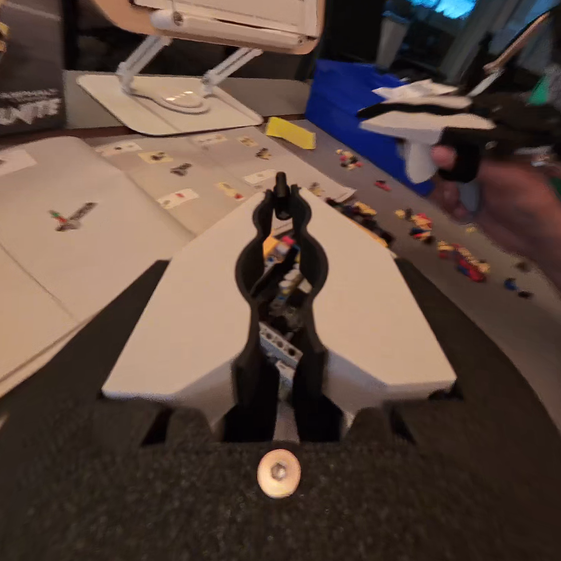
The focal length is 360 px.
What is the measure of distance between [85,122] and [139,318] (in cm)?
40.4

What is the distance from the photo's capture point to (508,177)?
11.55 inches

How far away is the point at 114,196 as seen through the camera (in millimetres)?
286

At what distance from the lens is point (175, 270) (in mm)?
93

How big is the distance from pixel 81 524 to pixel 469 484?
0.051 m

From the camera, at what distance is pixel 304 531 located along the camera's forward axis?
0.050 m

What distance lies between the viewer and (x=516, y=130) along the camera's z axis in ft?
0.858

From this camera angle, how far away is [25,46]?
283 mm

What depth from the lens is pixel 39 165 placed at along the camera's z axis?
287 millimetres

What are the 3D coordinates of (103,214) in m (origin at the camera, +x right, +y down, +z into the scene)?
(-0.136, -0.054, 0.272)

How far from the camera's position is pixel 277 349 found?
0.215 m

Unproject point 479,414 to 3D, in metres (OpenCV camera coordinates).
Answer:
(0.034, 0.022, 0.065)

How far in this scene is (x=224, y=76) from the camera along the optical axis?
0.508m

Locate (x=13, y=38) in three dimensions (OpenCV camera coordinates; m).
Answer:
(-0.224, -0.204, 0.273)

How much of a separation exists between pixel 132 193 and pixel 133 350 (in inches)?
10.05
